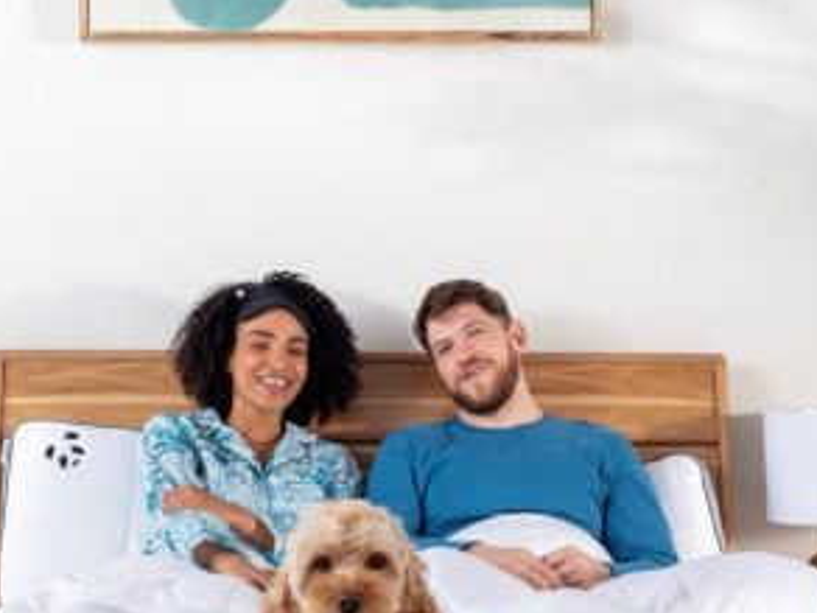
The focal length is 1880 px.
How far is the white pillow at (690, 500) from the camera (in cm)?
397.3
